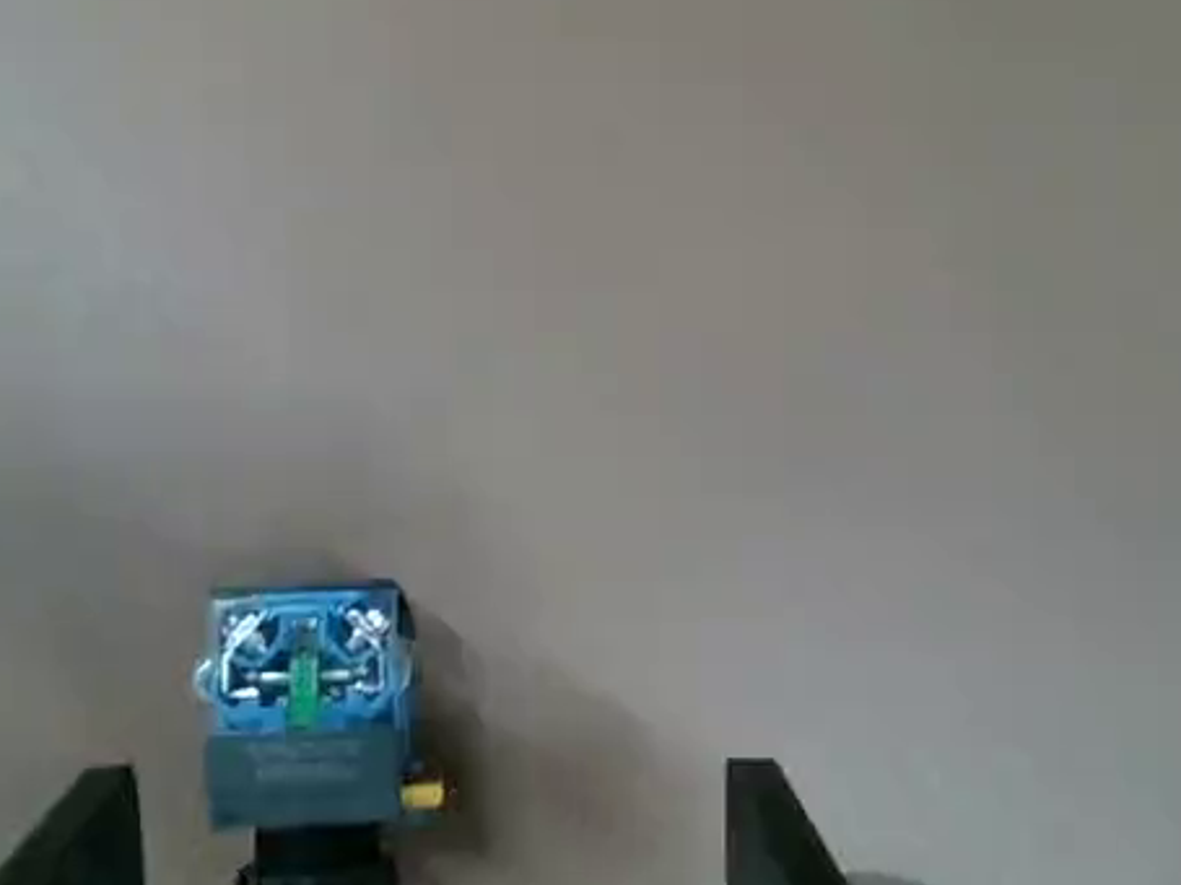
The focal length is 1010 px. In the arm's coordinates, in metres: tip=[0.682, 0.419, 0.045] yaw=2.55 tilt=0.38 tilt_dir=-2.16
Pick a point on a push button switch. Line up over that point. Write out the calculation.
Push button switch: at (304, 792)
Where the gripper would land: (441, 771)
Gap right in the image ≈ -0.019 m
Gap up in the image ≈ -0.002 m
Image right, in the arm's axes = (cos(yaw), sin(yaw)) = (cos(2.55), sin(2.55)) = (-0.830, 0.558)
Image up, in the arm's axes = (-sin(yaw), cos(yaw)) = (-0.558, -0.830)
Move = gap right · image right + gap up · image up = -0.019 · (-0.830, 0.558) + (-0.002) · (-0.558, -0.830) = (0.017, -0.009) m
Target = tip + move = (0.682, 0.419) + (0.017, -0.009) = (0.699, 0.410) m
Length of the move = √(0.017² + (-0.009)²) = 0.019 m
Lined up already (within 0.02 m)? 0.019 < 0.02, so yes
